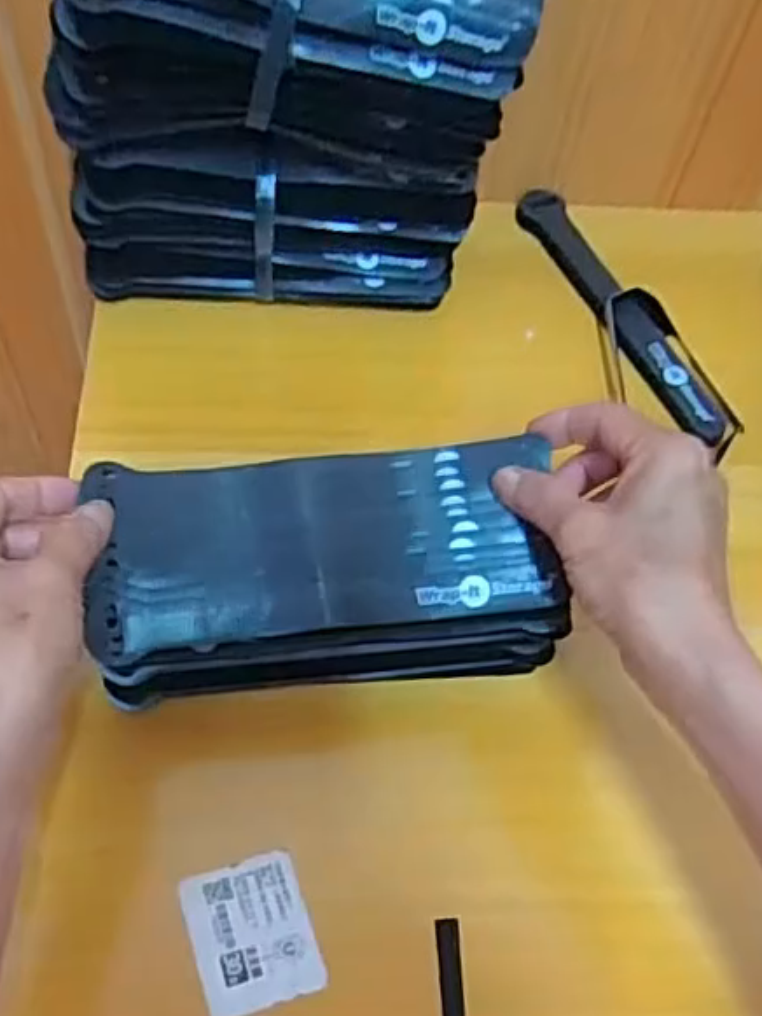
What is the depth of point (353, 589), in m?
0.392
